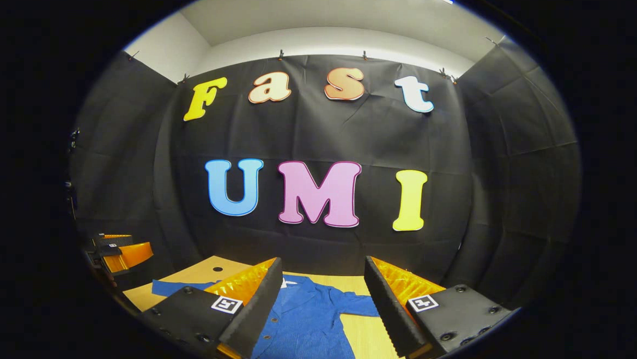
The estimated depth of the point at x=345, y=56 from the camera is 79.6 cm.
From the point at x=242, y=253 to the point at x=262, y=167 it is 55.1 cm.
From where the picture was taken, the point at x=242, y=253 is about 82.1 cm away.
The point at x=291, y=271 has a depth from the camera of 79.5 cm.
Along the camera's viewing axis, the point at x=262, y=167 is 79.0 cm out.
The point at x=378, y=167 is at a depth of 74.2 cm.
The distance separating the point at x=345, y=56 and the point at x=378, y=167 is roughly 78.9 cm.
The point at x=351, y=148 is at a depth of 75.6 cm.
